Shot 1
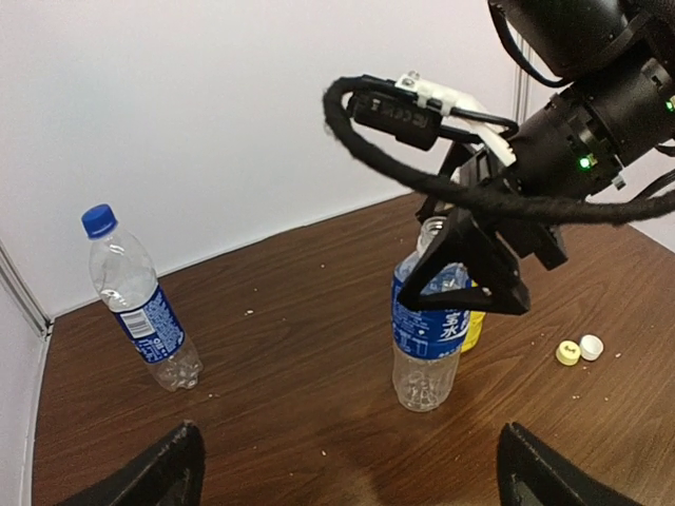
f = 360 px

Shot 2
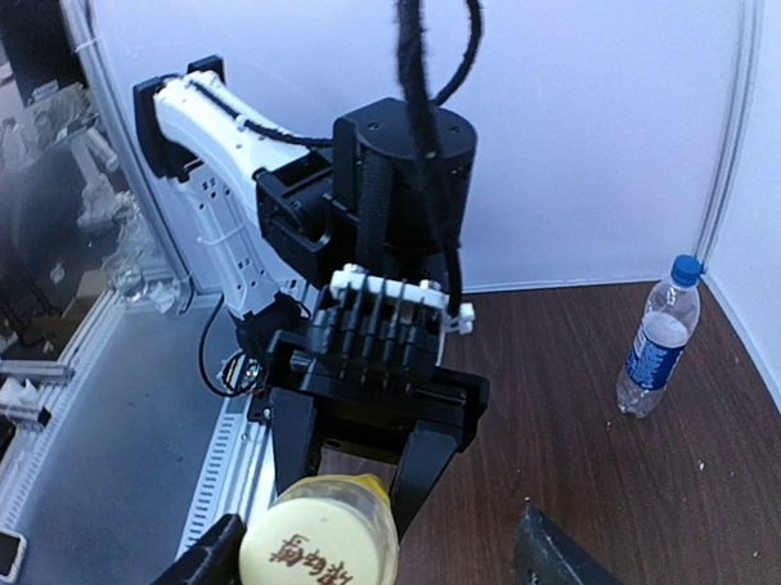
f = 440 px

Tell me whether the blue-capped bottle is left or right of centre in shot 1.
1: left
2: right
1
